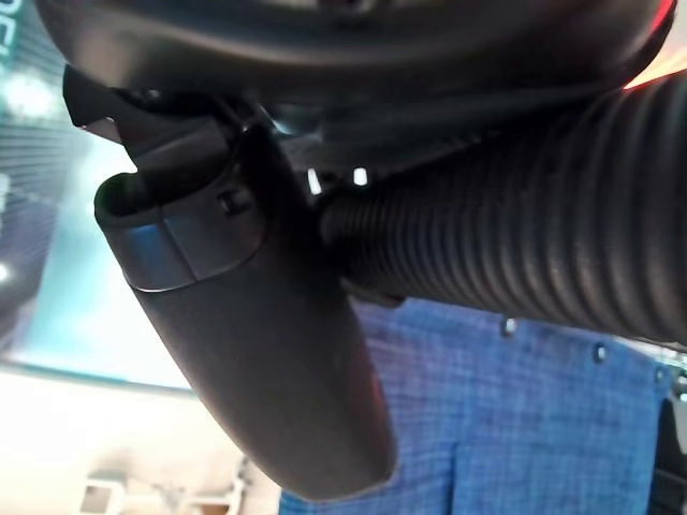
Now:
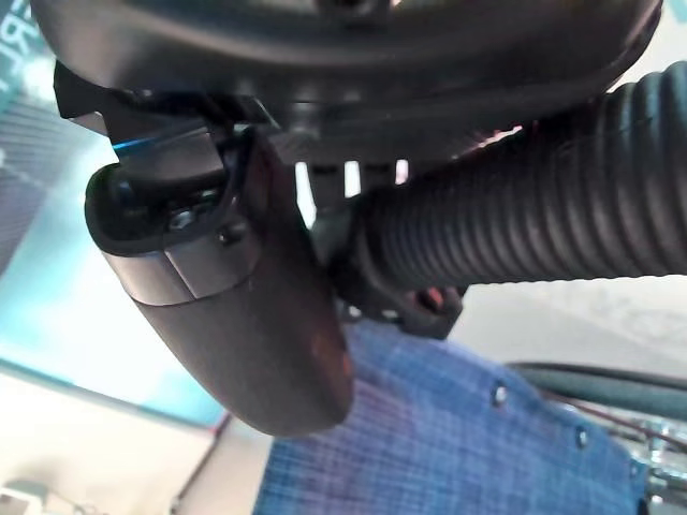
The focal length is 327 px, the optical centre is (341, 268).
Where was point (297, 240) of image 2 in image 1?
moved
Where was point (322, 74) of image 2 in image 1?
on the gripper
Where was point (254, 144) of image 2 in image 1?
on the gripper
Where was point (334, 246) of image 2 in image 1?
moved
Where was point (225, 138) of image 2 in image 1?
on the gripper
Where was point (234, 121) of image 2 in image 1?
on the gripper
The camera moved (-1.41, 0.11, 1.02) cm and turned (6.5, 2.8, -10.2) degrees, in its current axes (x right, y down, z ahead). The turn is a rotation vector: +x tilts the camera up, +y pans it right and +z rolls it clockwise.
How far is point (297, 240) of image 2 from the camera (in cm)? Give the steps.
Match in image 1: it moved, so can't triangulate
Depth: about 7.0 cm
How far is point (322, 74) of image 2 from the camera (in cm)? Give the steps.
Match in image 1: it moves with the camera, so can't triangulate
Depth: about 5.1 cm
